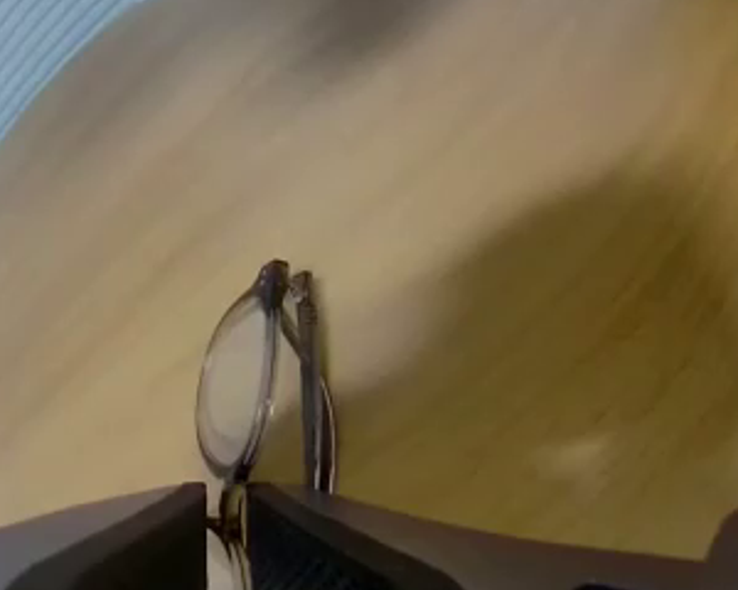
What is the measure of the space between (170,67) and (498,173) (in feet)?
0.789

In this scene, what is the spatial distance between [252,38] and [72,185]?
17.1 cm

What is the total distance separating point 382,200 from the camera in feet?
0.419

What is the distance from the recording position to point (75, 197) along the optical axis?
7.90 inches

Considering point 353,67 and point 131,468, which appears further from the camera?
point 353,67

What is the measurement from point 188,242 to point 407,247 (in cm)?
9.6

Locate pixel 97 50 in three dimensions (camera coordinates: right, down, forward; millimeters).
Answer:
(-293, -306, 311)

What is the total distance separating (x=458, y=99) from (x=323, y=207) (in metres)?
0.064

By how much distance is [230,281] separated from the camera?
13.5 centimetres

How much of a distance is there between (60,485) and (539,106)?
0.836 ft

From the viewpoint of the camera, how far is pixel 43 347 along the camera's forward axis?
0.519ft

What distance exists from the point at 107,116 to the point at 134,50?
3.65 inches

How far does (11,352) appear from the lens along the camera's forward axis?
168 mm

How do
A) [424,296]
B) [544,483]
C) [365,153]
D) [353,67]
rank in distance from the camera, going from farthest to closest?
[353,67], [365,153], [424,296], [544,483]

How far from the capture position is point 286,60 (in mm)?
175

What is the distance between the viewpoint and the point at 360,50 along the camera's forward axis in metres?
0.160

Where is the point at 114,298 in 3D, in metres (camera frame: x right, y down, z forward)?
(-0.124, 0.001, 0.153)

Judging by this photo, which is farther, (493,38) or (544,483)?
(493,38)

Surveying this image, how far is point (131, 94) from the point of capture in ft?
0.744

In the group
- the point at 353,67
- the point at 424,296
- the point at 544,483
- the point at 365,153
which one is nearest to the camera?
the point at 544,483

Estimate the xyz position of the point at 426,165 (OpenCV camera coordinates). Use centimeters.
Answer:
(2.1, -4.3, 12.8)

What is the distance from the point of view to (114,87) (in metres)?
0.245

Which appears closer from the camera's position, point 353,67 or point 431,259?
point 431,259
